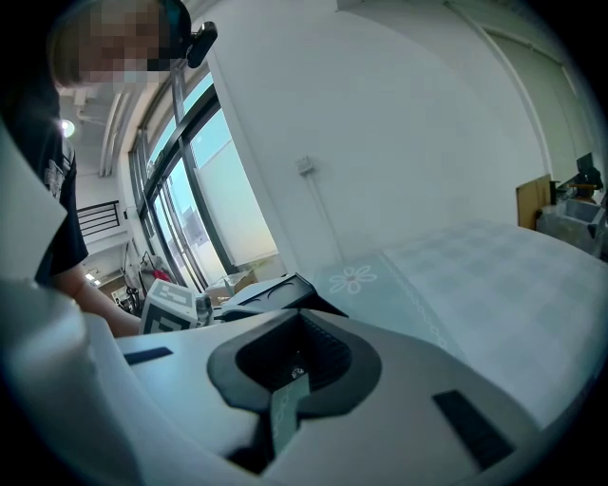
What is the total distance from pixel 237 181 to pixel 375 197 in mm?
1206

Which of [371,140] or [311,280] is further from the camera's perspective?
[371,140]

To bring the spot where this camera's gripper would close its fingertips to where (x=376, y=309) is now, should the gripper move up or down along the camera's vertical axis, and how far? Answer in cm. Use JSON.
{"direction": "down", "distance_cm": 9.1}

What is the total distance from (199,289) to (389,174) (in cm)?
263.5

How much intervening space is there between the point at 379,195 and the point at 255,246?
118.9 cm

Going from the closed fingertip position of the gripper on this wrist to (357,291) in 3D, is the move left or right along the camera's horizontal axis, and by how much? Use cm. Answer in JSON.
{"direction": "right", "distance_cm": 14.8}

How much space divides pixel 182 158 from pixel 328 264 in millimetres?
2000

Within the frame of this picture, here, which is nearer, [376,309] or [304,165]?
[376,309]

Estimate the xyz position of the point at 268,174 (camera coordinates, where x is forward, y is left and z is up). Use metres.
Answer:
(0.809, 0.214, 0.407)

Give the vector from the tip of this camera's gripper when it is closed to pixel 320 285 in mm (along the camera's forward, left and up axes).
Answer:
(365, -64, -95)

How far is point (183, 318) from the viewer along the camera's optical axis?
12.0 centimetres

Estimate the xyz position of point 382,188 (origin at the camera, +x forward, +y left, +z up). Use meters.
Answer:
(0.649, -0.396, 0.268)

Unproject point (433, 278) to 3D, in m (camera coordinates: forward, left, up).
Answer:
(0.255, -0.295, -0.085)

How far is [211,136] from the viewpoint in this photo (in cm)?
119.8

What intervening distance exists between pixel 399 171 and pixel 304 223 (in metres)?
0.582

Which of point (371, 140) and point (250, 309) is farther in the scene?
point (371, 140)

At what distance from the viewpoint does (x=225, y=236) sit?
1.490 metres

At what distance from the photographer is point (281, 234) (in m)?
0.881

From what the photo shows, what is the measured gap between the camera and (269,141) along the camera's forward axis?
74.7 centimetres

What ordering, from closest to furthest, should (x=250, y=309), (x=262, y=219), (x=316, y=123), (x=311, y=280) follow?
(x=250, y=309) → (x=311, y=280) → (x=316, y=123) → (x=262, y=219)

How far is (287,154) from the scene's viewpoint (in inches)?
29.23

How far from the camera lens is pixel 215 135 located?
118.2 centimetres

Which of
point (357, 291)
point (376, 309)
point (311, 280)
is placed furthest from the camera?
point (311, 280)

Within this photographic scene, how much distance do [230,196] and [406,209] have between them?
4.781ft

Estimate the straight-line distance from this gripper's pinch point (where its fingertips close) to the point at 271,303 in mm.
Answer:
263

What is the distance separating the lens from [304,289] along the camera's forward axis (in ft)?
1.107

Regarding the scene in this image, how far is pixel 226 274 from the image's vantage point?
161.9 centimetres
